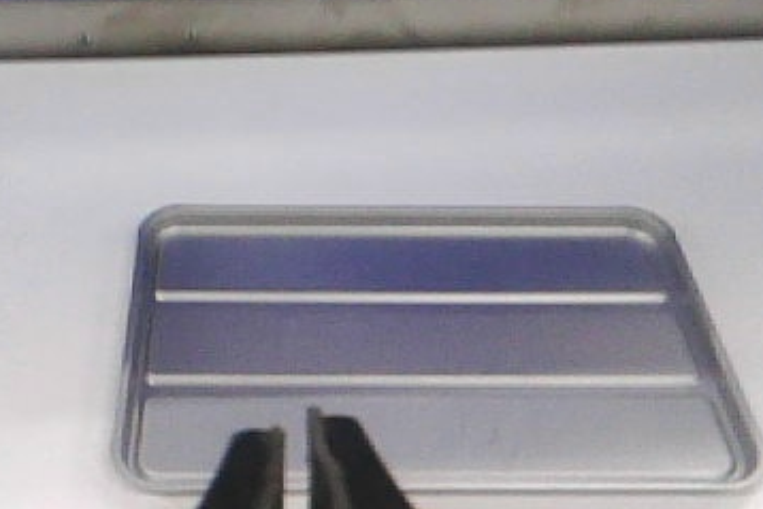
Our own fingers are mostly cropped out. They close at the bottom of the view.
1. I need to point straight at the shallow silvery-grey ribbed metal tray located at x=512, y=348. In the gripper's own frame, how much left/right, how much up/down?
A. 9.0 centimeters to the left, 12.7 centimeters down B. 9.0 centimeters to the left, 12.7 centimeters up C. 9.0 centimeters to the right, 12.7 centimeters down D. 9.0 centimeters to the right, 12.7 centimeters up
C
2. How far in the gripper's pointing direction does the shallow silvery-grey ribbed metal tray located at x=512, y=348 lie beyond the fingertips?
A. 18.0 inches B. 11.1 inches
B
